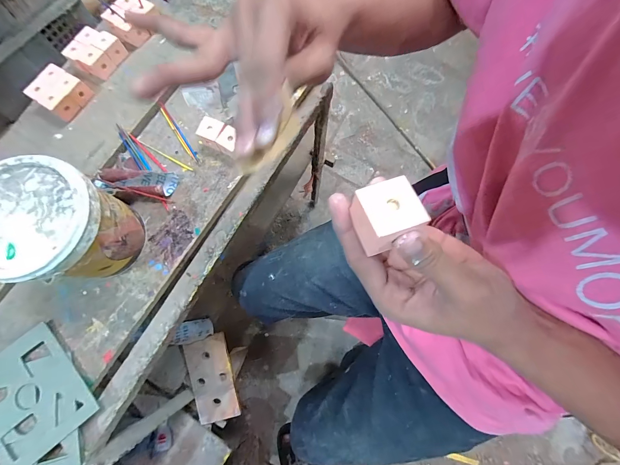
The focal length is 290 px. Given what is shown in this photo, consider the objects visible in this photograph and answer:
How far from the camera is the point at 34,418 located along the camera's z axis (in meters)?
0.36

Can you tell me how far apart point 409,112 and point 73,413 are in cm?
132.5

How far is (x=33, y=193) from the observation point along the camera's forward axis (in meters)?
0.30

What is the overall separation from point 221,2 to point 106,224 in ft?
4.78

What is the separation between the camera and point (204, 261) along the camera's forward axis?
425 millimetres

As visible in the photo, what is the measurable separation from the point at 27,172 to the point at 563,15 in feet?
1.53

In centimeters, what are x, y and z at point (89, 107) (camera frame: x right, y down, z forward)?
(-34.7, -19.6, 45.9)

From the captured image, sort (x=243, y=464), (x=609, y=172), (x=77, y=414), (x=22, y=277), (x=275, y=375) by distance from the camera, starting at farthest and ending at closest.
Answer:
1. (x=275, y=375)
2. (x=243, y=464)
3. (x=77, y=414)
4. (x=22, y=277)
5. (x=609, y=172)

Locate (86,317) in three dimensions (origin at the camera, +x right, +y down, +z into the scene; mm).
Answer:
(-298, 114, 389)

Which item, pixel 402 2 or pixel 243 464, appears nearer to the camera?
pixel 402 2

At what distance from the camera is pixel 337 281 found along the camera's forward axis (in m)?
0.46

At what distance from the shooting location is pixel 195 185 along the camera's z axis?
0.43m

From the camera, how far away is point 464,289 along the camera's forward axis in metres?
0.16

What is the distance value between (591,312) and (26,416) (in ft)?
1.89

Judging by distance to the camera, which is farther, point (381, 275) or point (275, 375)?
point (275, 375)

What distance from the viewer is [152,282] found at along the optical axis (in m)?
0.40

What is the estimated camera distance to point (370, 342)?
0.51m

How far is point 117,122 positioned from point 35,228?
0.23 m

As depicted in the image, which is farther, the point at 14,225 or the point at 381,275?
the point at 14,225

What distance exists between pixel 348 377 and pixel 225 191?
352 mm

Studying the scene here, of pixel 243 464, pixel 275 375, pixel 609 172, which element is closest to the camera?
pixel 609 172

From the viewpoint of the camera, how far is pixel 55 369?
0.37m

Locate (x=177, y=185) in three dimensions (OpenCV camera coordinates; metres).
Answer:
(-0.194, -0.069, 0.426)
